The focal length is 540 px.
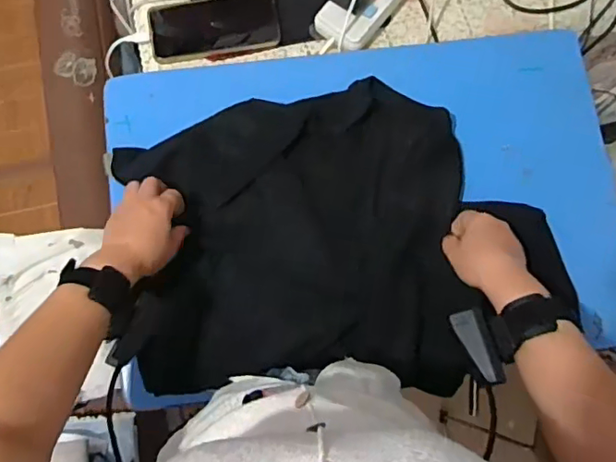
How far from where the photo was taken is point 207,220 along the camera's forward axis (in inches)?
24.55

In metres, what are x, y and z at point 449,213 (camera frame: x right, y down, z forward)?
(0.158, -0.019, 0.616)

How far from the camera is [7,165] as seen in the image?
0.960m

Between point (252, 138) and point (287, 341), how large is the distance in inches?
9.39

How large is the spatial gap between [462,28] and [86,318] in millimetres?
580

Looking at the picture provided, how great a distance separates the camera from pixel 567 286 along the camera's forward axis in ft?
2.045

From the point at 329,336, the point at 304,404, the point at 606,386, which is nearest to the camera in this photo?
the point at 304,404

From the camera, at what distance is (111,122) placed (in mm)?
648

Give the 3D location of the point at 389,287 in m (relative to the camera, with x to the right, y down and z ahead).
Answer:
(0.089, 0.062, 0.602)

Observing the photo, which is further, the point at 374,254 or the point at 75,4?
the point at 75,4

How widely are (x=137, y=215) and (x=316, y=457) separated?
1.125ft

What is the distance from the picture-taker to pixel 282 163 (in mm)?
638

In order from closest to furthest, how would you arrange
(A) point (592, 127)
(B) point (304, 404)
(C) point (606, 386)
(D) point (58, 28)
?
(B) point (304, 404) < (C) point (606, 386) < (A) point (592, 127) < (D) point (58, 28)

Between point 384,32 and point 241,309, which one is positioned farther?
point 384,32

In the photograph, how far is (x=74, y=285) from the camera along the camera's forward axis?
0.457 meters

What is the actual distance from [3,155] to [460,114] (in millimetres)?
791

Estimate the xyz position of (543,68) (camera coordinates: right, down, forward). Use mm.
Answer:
(299, -206, 705)

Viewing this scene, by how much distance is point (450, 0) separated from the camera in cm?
72.4

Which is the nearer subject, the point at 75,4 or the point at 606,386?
the point at 606,386

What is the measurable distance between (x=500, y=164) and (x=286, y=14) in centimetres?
34.2

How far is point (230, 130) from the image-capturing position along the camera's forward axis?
638 millimetres

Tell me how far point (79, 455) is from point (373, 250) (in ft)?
1.555

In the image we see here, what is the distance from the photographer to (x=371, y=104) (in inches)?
24.98
